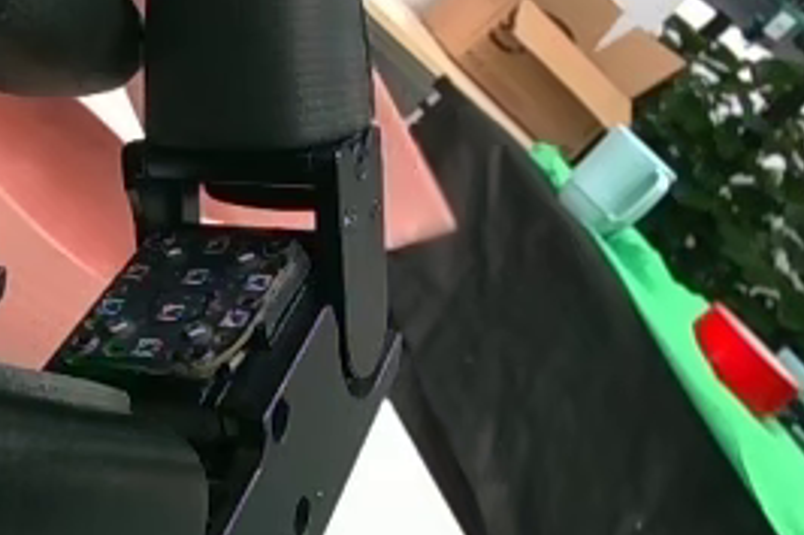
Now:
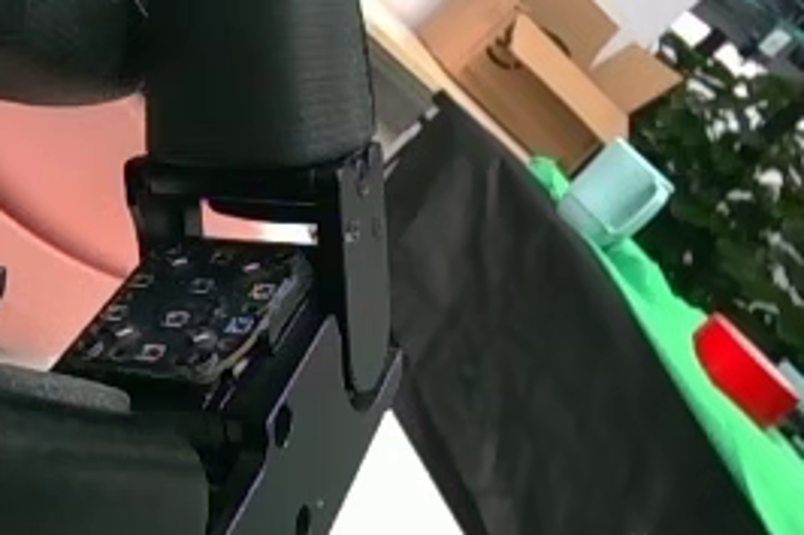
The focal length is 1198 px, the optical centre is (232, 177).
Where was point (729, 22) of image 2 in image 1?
[734, 6]
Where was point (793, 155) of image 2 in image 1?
[796, 140]
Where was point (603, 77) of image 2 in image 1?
[606, 61]
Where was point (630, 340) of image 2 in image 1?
[630, 328]
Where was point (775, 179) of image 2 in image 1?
[778, 164]
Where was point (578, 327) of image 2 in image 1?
[578, 315]
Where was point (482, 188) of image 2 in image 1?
[483, 175]
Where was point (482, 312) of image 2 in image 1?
[481, 299]
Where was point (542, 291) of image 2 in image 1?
[542, 278]
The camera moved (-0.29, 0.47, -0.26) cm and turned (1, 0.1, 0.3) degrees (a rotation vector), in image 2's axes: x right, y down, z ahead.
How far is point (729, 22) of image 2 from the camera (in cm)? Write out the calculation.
Same point in image 1: (734, 6)
Lens distortion: small
Corrected for the turn = (734, 6) rotated by (-1, -0.1, -0.3) degrees = (730, 25)
Shift in y = 25 − 22 = 3 px, too small to triangulate
Estimated depth ≈ 486.4 cm
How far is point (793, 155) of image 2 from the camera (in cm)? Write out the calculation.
Same point in image 1: (796, 140)
Lens distortion: small
Corrected for the turn = (796, 140) rotated by (-1, -0.1, -0.3) degrees = (793, 158)
Shift in y = 158 − 155 = 3 px, too small to triangulate
Estimated depth ≈ 412.6 cm
